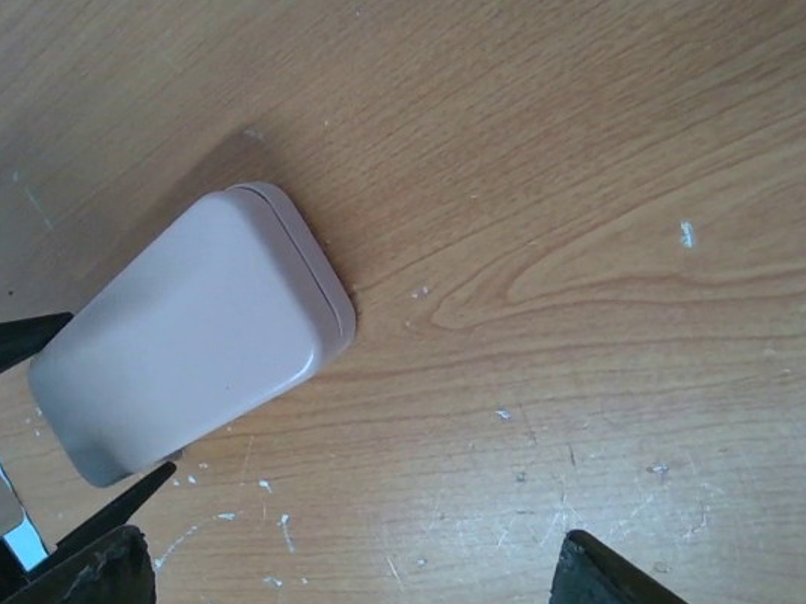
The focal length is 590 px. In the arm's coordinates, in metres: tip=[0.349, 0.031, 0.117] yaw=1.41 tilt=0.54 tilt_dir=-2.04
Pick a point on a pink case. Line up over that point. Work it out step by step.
Pink case: at (231, 311)
Where the gripper would land: (524, 355)
Gap right in the image ≈ -0.089 m
Gap up in the image ≈ 0.011 m
Image right, in the arm's axes = (cos(yaw), sin(yaw)) = (cos(1.41), sin(1.41)) = (0.160, 0.987)
Image up, in the arm's axes = (-sin(yaw), cos(yaw)) = (-0.987, 0.160)
Move = gap right × image right + gap up × image up = -0.089 × (0.160, 0.987) + 0.011 × (-0.987, 0.160) = (-0.025, -0.086) m
New position = tip + move = (0.349, 0.031) + (-0.025, -0.086) = (0.324, -0.055) m
Distance to move = √((-0.025)² + (-0.086)²) = 0.090 m
Lined up to begin with (within 0.02 m)? 0.090 ≥ 0.02, so no
